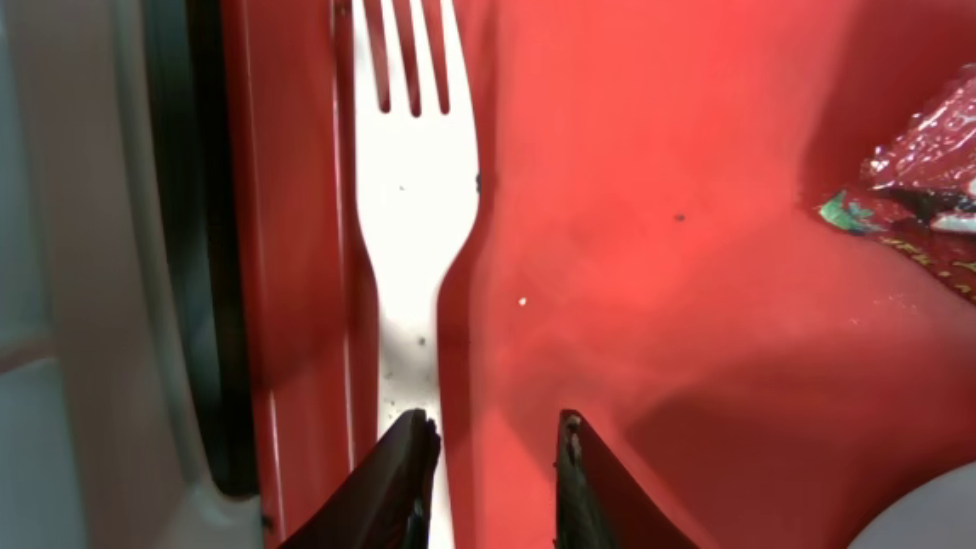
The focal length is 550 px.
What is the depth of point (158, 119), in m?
0.090
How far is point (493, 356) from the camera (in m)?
0.117
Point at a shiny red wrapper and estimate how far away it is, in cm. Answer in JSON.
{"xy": [942, 199], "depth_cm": 8.8}
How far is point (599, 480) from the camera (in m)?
0.068
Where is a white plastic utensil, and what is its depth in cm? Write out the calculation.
Location: (417, 164)
Endpoints: (357, 207), (476, 200)
Span in pixels = √((476 - 357)² + (207 - 200)²) = 119 px
Physical span ≈ 2.4 cm
Distance = focal length · physical span / span in pixels = 550 · 2.4 / 119 = 11.1 cm
